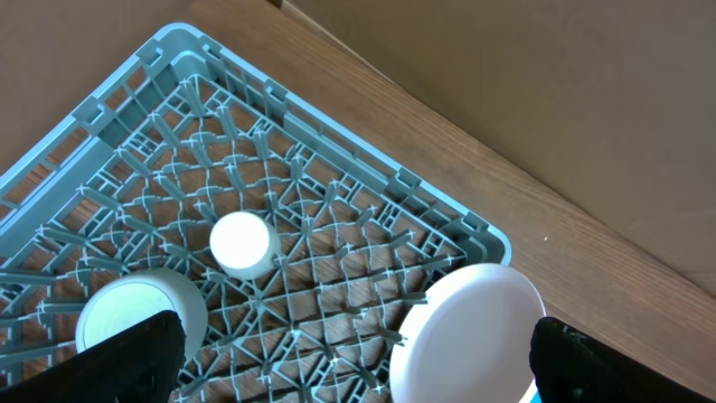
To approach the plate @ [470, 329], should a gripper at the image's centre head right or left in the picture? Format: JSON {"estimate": "right"}
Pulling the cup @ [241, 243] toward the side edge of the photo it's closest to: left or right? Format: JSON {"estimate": "left"}
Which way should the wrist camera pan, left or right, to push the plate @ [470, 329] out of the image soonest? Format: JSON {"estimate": "left"}
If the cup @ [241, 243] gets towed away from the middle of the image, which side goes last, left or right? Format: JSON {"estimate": "right"}
